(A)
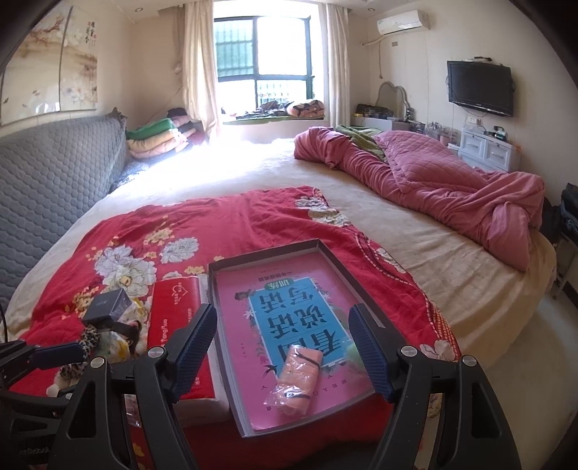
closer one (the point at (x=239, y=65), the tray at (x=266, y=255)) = the tray at (x=266, y=255)
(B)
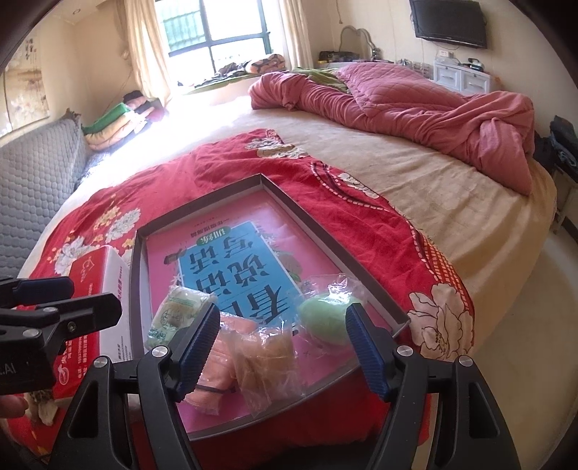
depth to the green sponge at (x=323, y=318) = 0.158 m
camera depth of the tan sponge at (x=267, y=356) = 0.132 m
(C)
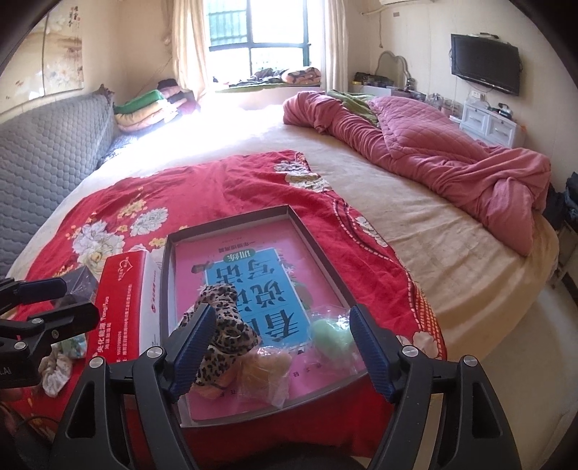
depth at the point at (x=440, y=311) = 0.244 m
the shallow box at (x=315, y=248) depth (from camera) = 0.322 m
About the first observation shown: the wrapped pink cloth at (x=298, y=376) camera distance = 0.223 m
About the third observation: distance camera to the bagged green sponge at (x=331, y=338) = 0.202 m
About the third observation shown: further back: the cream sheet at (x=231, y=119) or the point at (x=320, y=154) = the cream sheet at (x=231, y=119)
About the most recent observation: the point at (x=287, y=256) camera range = 0.341 m
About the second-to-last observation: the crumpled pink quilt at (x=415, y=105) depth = 0.460 m
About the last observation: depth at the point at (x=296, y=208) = 0.431 m
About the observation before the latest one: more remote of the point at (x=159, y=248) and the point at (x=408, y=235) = the point at (x=159, y=248)
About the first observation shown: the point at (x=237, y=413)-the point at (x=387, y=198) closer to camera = the point at (x=237, y=413)
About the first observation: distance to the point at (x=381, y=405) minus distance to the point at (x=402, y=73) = -1.742 m
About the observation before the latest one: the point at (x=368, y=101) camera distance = 0.517 m
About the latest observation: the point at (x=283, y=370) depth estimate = 0.187 m
